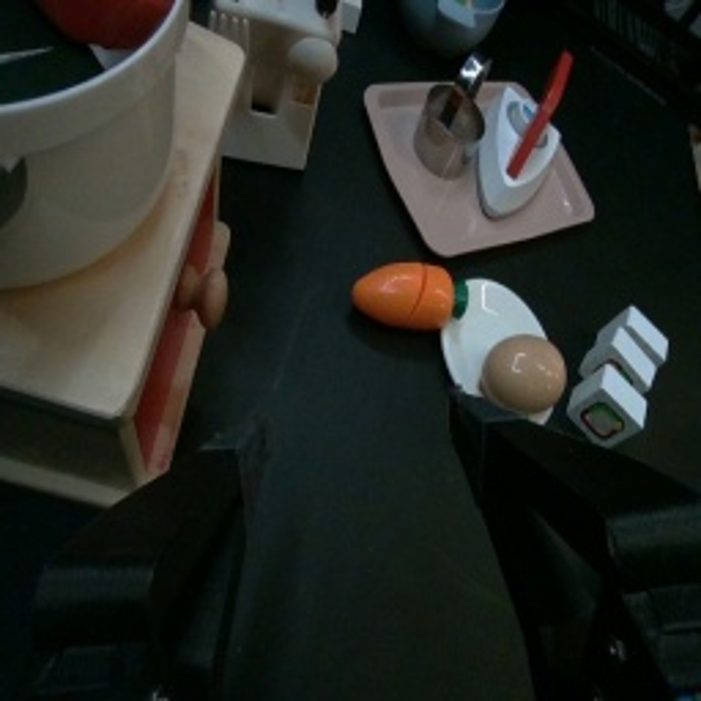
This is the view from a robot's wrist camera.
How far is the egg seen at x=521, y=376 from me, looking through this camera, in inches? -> It's about 10.9 inches away.
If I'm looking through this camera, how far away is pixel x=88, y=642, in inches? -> It's about 2.7 inches away.
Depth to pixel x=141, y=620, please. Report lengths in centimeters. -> Approximately 6.9 centimeters.
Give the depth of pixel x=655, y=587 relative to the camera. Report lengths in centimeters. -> Roughly 7.2 centimeters.
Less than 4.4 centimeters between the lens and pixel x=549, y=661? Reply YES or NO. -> NO
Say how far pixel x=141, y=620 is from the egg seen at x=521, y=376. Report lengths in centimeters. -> 25.4 centimeters
